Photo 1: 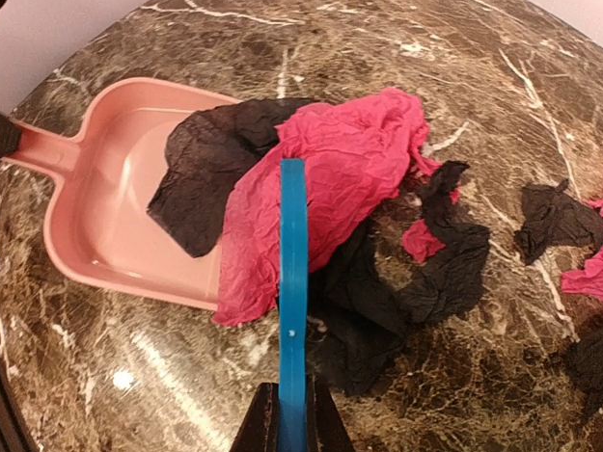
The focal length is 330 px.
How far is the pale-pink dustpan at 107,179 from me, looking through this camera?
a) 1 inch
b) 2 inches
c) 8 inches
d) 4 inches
c
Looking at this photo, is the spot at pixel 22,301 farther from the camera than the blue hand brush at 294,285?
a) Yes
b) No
a
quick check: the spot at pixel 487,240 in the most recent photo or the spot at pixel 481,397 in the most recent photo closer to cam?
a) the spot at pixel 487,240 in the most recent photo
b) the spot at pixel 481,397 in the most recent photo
b
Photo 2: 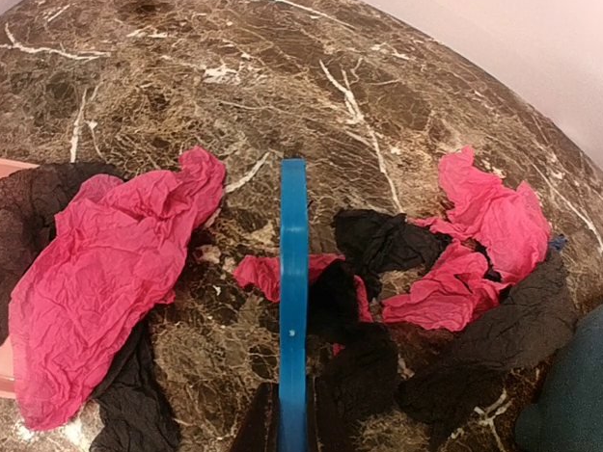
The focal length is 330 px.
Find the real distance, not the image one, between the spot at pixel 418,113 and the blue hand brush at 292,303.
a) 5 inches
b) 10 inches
b
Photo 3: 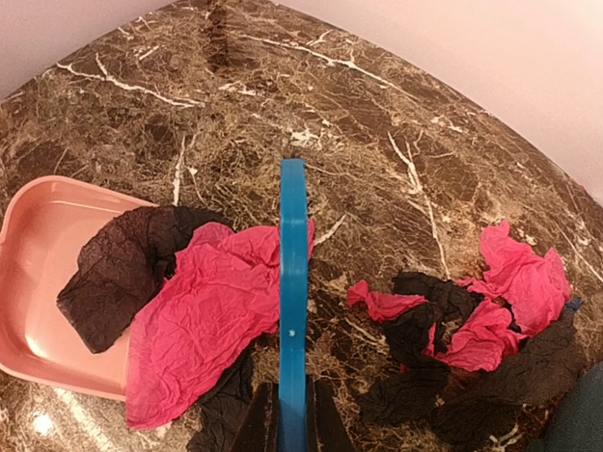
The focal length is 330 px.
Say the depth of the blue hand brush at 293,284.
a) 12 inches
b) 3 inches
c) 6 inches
b
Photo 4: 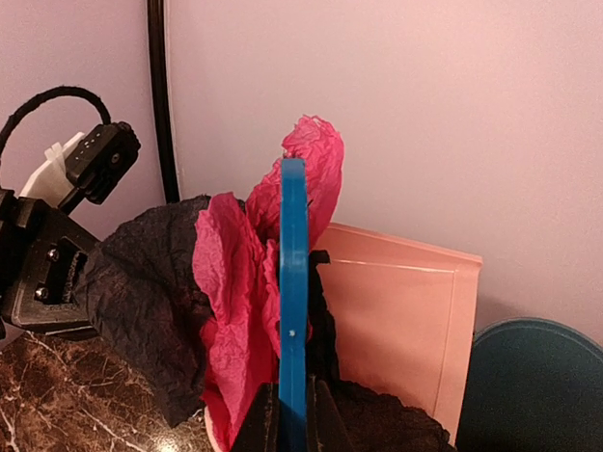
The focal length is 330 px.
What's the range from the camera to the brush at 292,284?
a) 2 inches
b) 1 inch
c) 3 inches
c
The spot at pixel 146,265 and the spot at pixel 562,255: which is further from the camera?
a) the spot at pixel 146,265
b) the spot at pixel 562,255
b
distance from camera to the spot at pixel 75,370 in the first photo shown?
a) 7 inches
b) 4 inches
a
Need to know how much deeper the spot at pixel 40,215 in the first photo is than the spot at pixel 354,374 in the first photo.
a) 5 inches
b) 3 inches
b
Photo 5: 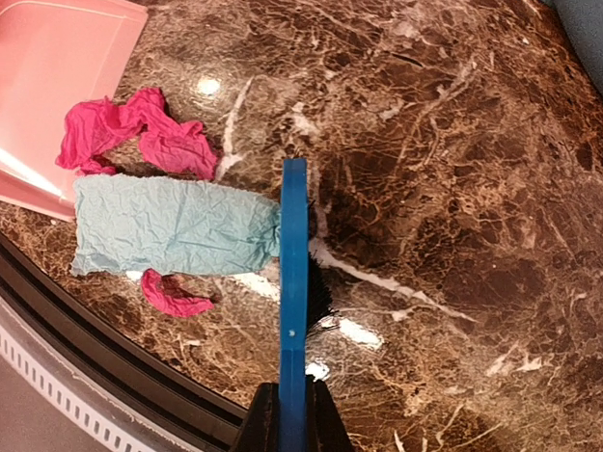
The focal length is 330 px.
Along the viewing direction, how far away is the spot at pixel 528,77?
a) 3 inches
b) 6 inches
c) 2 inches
b
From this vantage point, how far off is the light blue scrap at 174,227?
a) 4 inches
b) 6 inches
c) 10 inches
b
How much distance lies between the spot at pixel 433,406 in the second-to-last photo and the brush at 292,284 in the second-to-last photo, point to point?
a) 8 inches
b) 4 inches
b
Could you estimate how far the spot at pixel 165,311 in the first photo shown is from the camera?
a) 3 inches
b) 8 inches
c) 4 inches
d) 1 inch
b
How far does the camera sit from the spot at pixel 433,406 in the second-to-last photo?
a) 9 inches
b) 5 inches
b
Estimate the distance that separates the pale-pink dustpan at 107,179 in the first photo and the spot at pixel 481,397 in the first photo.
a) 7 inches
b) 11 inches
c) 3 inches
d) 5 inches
b
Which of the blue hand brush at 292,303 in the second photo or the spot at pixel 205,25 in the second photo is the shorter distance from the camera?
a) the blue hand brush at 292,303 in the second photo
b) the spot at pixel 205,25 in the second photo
a
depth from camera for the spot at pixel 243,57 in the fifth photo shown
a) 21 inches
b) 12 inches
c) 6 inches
c
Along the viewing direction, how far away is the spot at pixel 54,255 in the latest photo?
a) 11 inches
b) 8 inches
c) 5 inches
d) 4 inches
b
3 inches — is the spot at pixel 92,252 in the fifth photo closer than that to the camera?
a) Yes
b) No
b
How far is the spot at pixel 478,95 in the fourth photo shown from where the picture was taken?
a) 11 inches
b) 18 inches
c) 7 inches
b
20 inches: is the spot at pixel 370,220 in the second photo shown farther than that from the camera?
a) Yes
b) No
b
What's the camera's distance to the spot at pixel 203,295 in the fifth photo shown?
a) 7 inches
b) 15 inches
a
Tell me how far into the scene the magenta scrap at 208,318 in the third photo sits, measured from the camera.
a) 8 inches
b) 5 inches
a
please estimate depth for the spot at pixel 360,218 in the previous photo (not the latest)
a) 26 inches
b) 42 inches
a
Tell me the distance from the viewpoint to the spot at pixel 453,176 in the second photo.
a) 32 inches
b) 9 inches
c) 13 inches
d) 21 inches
b
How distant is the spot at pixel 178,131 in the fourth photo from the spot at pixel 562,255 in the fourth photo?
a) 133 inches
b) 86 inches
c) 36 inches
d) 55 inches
c
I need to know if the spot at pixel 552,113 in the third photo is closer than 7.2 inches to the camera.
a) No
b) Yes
a
